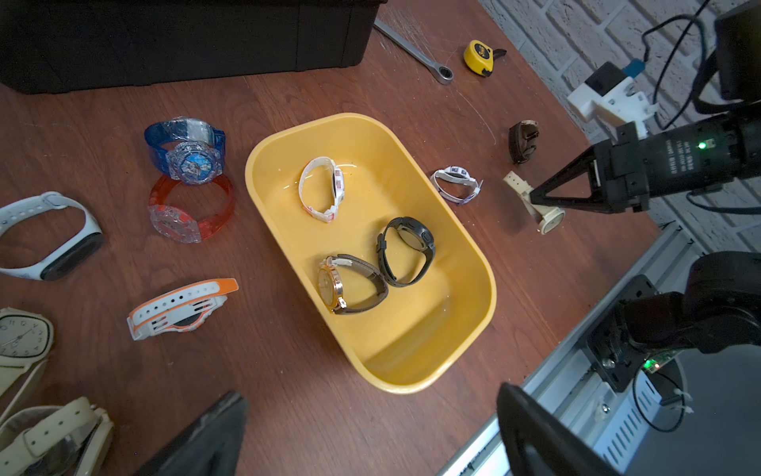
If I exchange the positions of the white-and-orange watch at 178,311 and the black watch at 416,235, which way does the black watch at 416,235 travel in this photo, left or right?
left
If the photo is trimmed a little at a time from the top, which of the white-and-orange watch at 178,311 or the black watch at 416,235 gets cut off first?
the black watch
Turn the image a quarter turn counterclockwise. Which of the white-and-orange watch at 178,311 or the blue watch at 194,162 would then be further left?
the blue watch
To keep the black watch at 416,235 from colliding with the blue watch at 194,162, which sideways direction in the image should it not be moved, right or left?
left
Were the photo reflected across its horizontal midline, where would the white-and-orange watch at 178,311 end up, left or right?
left
